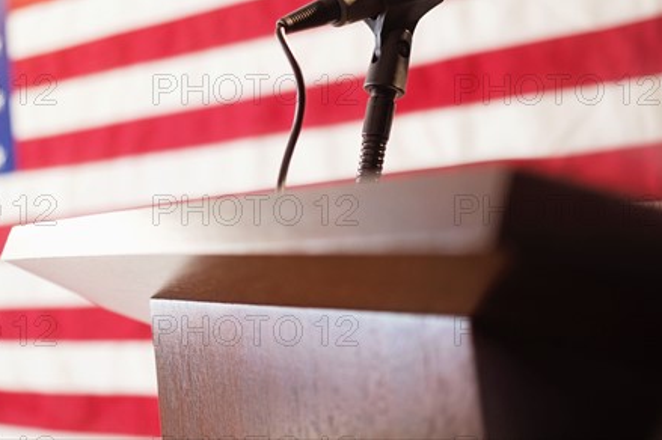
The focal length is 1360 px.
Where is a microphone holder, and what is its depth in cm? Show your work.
Pixel: (388, 77)
Opposite edges: (362, 183), (407, 2)
Apparent size = √((407 - 362)² + (183 - 2)²) = 187 px
Physical size ≈ 11.9 cm
Depth = focal length · physical size / apparent size = 1360 · 11.9 / 187 = 86.5 cm
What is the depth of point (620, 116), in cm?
121.7
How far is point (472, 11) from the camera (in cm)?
133.6
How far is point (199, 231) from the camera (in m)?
0.623
